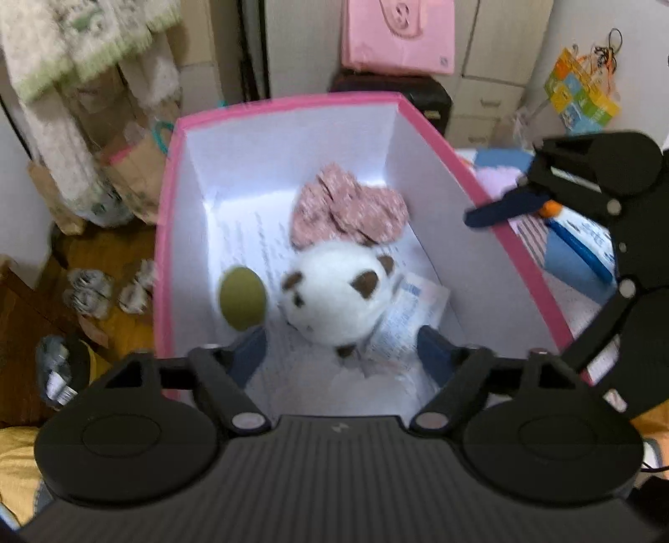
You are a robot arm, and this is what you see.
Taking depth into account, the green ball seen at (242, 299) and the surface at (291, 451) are 16.8 cm apart.
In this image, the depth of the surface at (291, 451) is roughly 5.0 cm.
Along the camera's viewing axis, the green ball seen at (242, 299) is 20.8 cm out.
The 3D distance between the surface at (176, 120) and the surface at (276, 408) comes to 97.4 cm.
